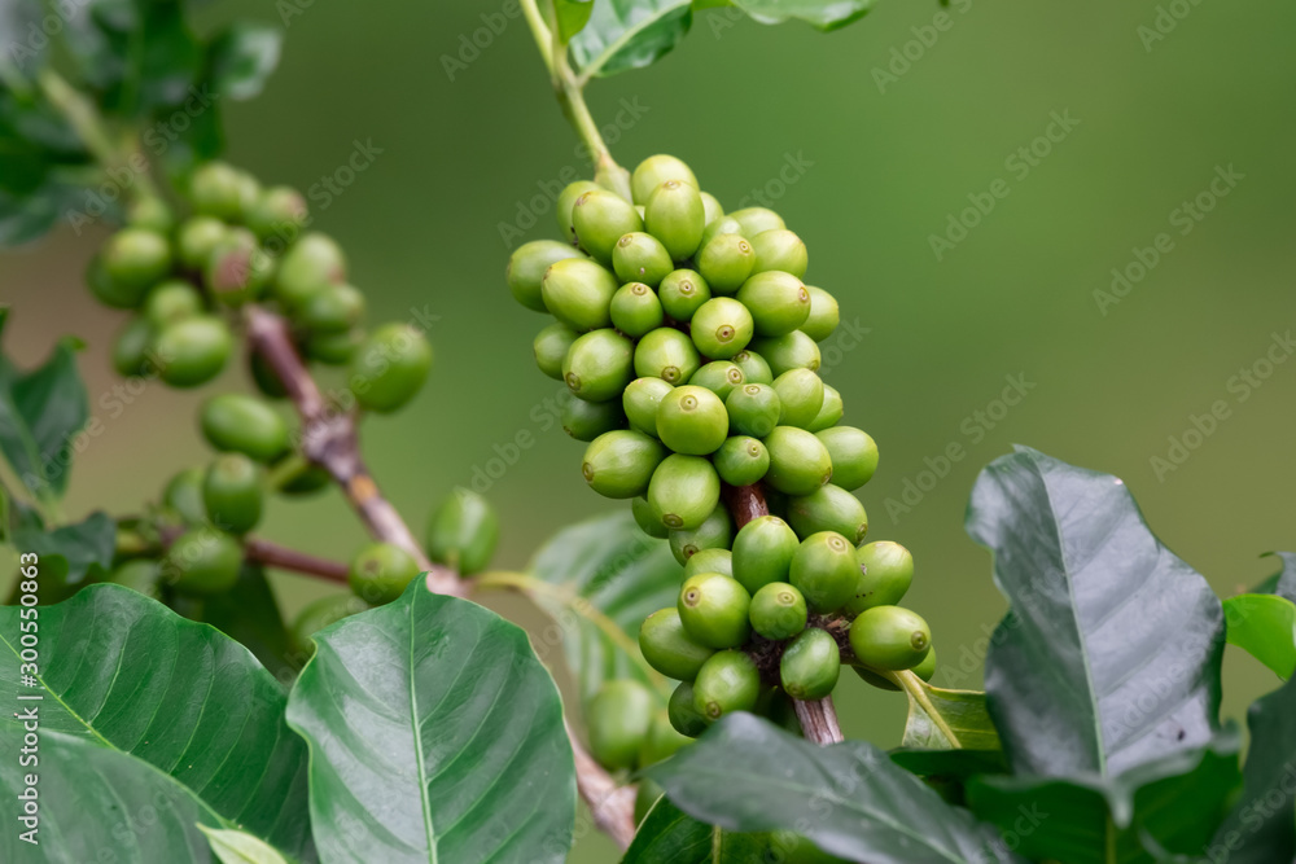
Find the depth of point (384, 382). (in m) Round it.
Its depth is about 0.41 metres.
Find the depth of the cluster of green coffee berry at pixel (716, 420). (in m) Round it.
Its depth is about 0.28 metres.
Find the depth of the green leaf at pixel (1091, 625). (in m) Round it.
Its depth is about 0.27 metres.
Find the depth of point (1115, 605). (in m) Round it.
Its depth is about 0.27 metres.
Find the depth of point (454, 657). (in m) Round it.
Its depth is about 0.28 metres.
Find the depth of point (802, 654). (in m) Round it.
Its depth is about 0.27 metres.
